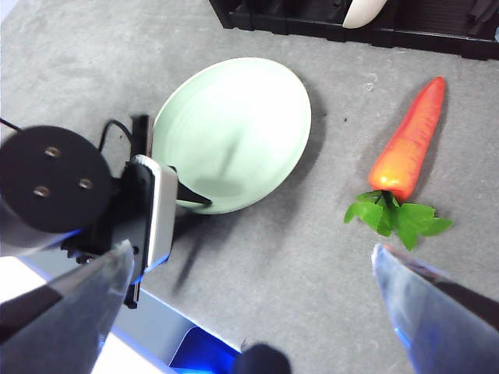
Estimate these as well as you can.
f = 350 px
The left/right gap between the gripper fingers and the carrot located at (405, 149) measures 13.3 cm right.
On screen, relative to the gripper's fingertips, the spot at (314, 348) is lower.
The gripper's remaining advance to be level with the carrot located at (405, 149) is 18.6 cm.
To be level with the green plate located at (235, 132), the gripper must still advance 29.8 cm.
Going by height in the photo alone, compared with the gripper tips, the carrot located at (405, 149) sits higher.
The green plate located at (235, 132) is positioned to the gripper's left.
